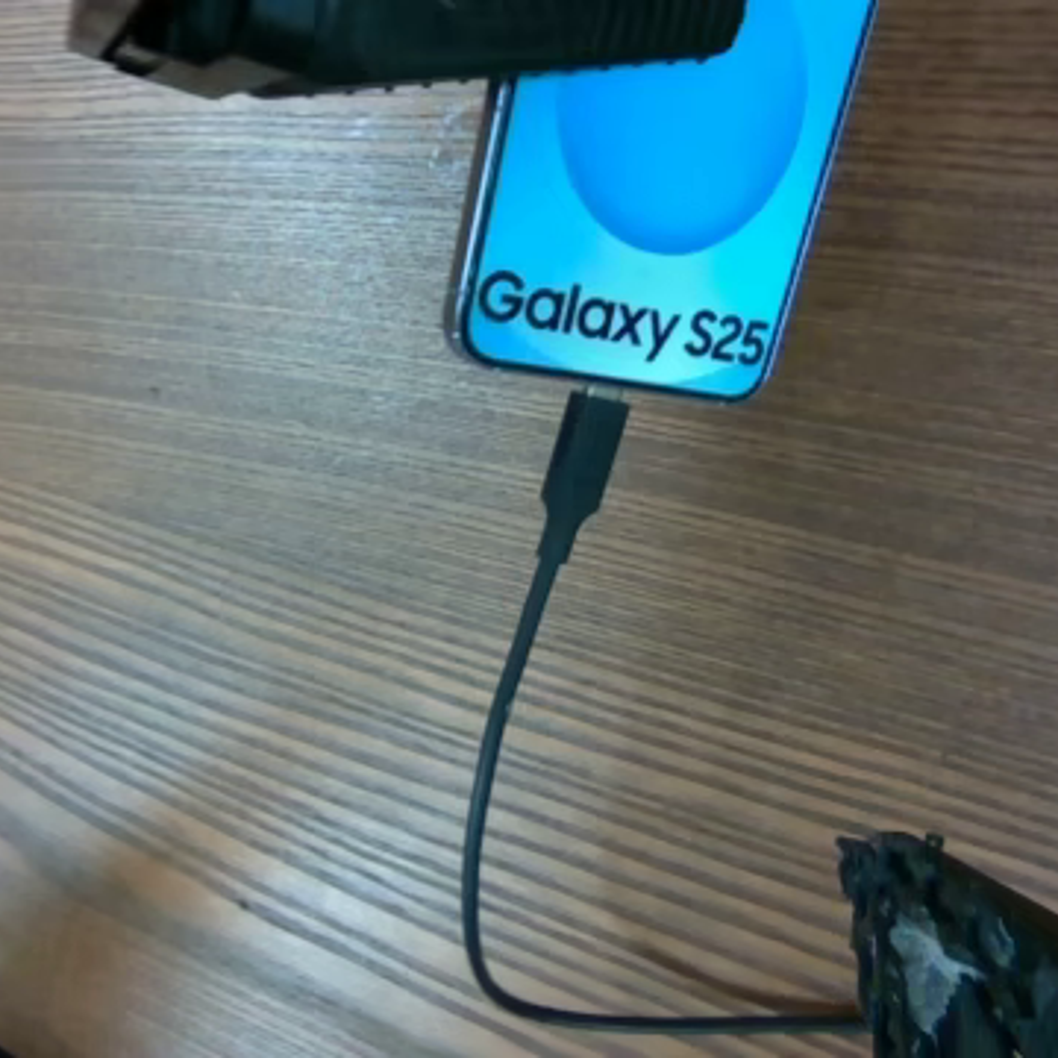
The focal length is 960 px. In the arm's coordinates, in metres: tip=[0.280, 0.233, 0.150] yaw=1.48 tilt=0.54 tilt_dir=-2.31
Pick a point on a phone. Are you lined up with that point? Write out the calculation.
Phone: pixel (595, 136)
Where the gripper would land: (680, 602)
Gap right in the image: about -0.002 m
Gap up in the image: about 0.090 m
Image right, in the arm's axes = (cos(yaw), sin(yaw)) = (cos(1.48), sin(1.48)) = (0.091, 0.996)
Image up, in the arm's axes = (-sin(yaw), cos(yaw)) = (-0.996, 0.091)
Move = gap right * image right + gap up * image up = -0.002 * (0.091, 0.996) + 0.090 * (-0.996, 0.091) = (-0.090, 0.006) m
Goal = tip + move = (0.280, 0.233) + (-0.090, 0.006) = (0.190, 0.239) m
Length of the move = sqrt((-0.090)^2 + 0.006^2) = 0.090 m
Lined up (within 0.02 m)? 0.090 >= 0.02, so no
